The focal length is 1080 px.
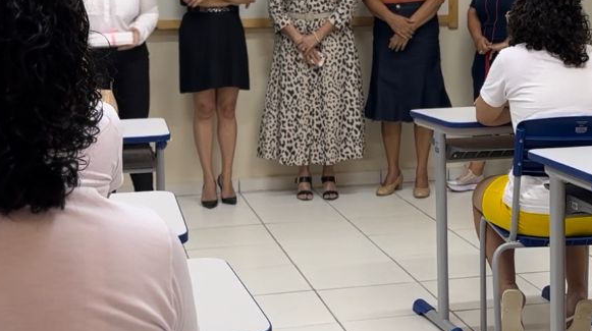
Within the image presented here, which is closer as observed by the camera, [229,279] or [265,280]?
[229,279]

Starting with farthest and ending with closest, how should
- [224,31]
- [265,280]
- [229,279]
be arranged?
1. [224,31]
2. [265,280]
3. [229,279]

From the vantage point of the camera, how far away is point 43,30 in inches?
48.8

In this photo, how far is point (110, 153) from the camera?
2489mm

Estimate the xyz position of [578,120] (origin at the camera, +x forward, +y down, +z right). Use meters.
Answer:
(3.25, -0.14, 0.86)

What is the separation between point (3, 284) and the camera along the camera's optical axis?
1.22 meters

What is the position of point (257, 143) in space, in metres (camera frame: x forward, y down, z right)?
(6.47, -0.13, -0.23)

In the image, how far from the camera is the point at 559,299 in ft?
9.38

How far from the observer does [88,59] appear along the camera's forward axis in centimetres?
137

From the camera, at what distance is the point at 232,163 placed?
635 centimetres

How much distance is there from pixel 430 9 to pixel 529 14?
2.69 meters

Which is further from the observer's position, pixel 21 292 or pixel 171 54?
pixel 171 54

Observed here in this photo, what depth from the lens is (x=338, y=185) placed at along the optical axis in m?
6.57

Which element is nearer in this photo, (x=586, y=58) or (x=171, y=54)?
(x=586, y=58)

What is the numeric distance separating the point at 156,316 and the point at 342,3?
16.1ft

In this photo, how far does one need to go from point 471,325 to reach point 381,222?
5.67 ft

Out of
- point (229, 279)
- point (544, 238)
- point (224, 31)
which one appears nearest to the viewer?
point (229, 279)

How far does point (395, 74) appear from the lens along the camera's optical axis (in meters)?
6.23

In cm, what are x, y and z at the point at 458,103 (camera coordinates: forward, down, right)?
(672, -39, 102)

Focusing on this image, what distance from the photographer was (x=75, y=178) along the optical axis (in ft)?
4.26

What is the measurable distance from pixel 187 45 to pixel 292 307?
2287 millimetres

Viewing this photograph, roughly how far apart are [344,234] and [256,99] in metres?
1.44

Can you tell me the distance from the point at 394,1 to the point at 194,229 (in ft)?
5.84
